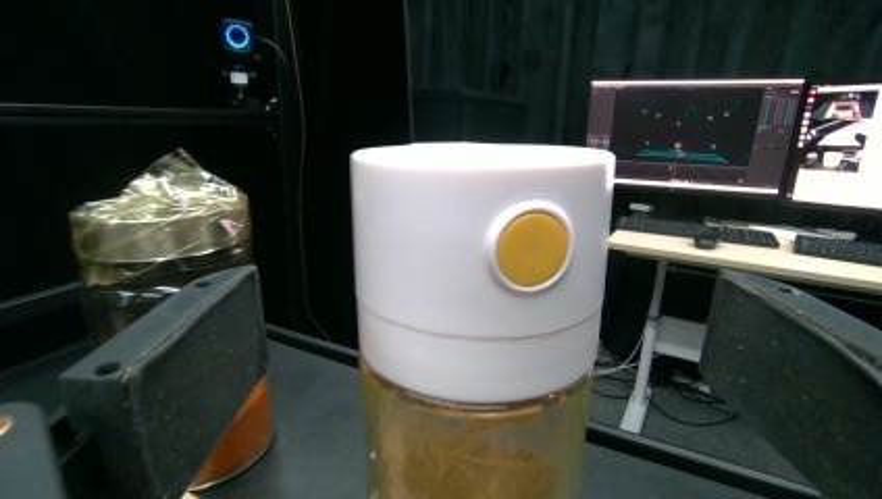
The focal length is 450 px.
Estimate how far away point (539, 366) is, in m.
0.088
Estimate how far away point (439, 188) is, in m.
0.079
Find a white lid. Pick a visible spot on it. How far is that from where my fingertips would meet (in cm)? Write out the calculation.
Where the fingertips would meet: pixel (476, 275), depth ≈ 11.2 cm
White lid: pixel (481, 215), depth ≈ 7.8 cm
Forward = object depth - fingertip depth = 7.8 - 11.2 = -3.4 cm
Right of the fingertips ≈ -0.2 cm
Down from the fingertips ≈ -1.2 cm
Straight-line distance = √(forward² + right² + down²) = √((-3.4)² + (-0.2)² + (-1.2)²) = 3.6 cm
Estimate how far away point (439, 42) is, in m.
2.262
